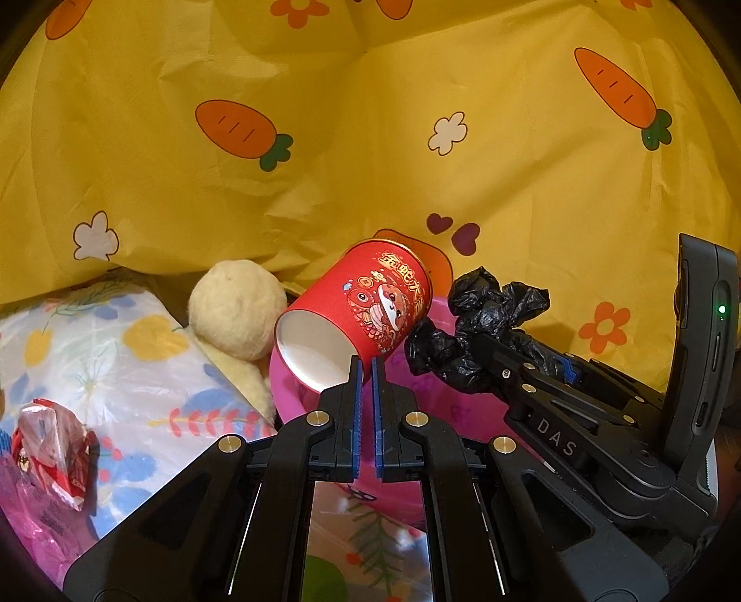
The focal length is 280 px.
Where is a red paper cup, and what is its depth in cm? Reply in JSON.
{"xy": [366, 304], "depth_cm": 13.3}
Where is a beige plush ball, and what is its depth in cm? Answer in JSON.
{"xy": [235, 306], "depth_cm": 31.4}
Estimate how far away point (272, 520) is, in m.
0.04
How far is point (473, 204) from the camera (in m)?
0.35
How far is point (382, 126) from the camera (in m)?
0.38
